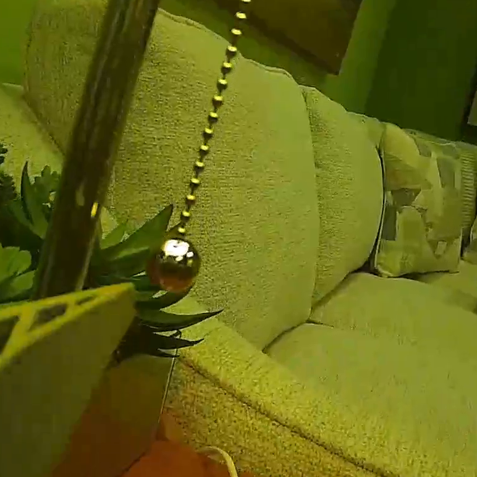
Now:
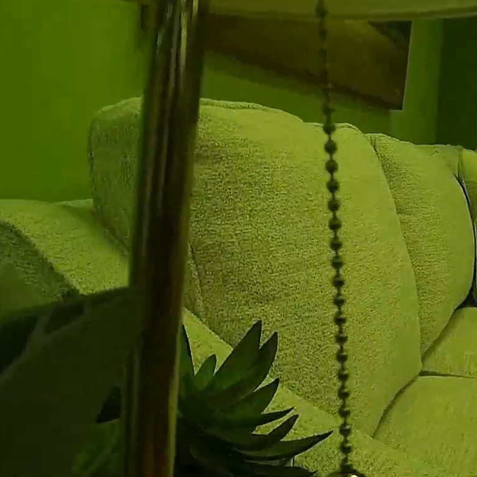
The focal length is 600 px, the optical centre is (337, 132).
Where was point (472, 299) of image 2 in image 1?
[369, 265]
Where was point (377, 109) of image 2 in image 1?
[313, 68]
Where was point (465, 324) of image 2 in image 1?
[357, 286]
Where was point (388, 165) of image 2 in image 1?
[314, 118]
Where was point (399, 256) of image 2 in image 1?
[309, 203]
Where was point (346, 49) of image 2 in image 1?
[296, 2]
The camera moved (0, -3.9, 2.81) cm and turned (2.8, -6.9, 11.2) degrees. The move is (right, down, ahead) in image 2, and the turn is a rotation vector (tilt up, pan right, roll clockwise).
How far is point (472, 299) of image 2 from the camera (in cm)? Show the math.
Match in image 1: (369, 265)
Lens distortion: small
With the camera's turn undone = (369, 265) rotated by (-2.8, 6.9, -11.2) degrees = (472, 282)
Disparity in y = 282 - 299 = -17 px
Pixels from centre = 282 - 132 = 150 px
Depth = (focal length * move down - pixels from centre * move ahead) / disparity = (600 * (-3.9) - 150 * 2.81) / (-17) = (-2340 - 421.5) / (-17) = -2761.5 / (-17) = 162.4 cm
